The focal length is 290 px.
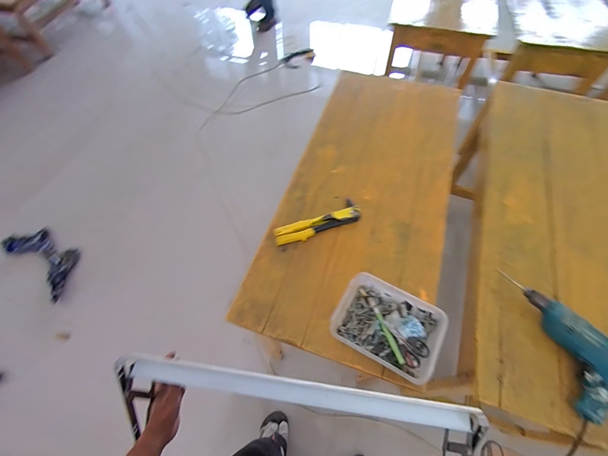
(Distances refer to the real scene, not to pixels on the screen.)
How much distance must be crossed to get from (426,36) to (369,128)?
34.37 inches

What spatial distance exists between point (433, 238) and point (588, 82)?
4.437ft

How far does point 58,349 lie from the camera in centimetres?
137.3

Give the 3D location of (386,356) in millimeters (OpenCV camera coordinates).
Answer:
(179, 279, 623)

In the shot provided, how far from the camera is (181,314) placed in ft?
5.338

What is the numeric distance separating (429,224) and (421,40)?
118.3 centimetres

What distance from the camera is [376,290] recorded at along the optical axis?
0.701 metres

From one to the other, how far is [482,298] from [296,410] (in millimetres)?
914

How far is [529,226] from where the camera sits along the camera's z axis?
79.8 centimetres

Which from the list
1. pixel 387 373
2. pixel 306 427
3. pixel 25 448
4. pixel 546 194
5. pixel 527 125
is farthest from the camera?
pixel 25 448

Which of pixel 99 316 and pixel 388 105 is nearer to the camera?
pixel 388 105

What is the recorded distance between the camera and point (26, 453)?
1.316 m

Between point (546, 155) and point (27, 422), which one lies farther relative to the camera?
point (27, 422)

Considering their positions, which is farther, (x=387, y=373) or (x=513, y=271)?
(x=513, y=271)

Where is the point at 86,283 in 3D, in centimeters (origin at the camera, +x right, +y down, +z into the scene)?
(-109.9, 28.2, 149.7)

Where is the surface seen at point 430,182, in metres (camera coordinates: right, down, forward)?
(0.391, -0.139, 0.897)

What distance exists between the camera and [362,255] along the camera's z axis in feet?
2.556

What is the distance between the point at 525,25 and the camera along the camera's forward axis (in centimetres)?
139.1

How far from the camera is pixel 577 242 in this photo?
782 mm

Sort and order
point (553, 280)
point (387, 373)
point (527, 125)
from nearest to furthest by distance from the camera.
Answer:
1. point (387, 373)
2. point (553, 280)
3. point (527, 125)

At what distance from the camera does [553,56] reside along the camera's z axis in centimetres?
137.6

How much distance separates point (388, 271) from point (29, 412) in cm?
172.9

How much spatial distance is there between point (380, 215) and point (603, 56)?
55.51 inches
